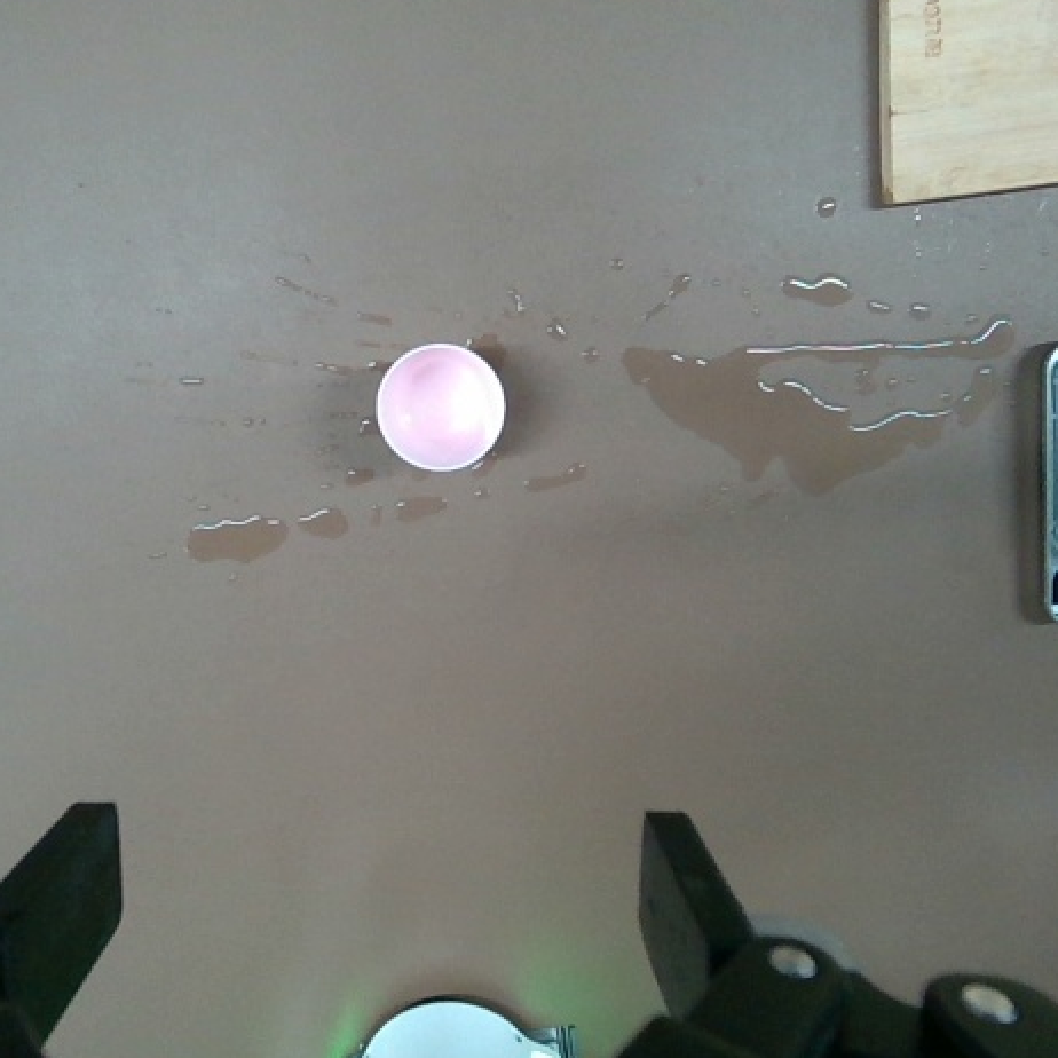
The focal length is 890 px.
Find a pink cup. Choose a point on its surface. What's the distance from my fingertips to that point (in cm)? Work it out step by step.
Where the fingertips would meet: pixel (382, 860), depth ≈ 16.4 cm
Pink cup: pixel (443, 401), depth ≈ 58.0 cm
Forward = object depth − fingertip depth = 58.0 − 16.4 = 41.6 cm
Right of the fingertips ≈ 1.4 cm
Down from the fingertips ≈ -14.3 cm
Distance = √(forward² + right² + down²) = √(41.6² + 1.4² + (-14.3)²) = 44.0 cm
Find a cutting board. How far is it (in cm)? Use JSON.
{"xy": [1013, 79], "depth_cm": 55.8}
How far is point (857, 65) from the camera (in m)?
0.564
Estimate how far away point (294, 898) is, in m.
0.711
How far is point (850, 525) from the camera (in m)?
0.636
